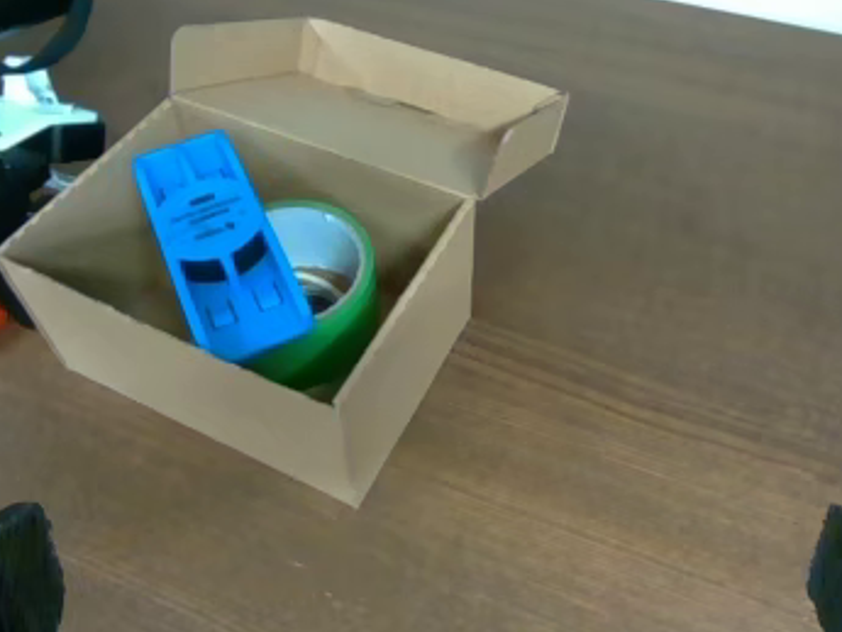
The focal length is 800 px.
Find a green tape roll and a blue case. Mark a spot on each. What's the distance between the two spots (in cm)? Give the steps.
Green tape roll: at (320, 235), depth ≈ 42.8 cm
Blue case: at (240, 294), depth ≈ 37.3 cm
Gap across the image ≈ 4.1 cm
Depth gap = 42.8 − 37.3 = 5.5 cm
Distance = √(gap across the image² + depth gap²) = √(4.1² + 5.5²) = 6.9 cm
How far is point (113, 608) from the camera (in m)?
0.367
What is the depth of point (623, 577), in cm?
37.6
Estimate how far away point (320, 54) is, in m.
0.551
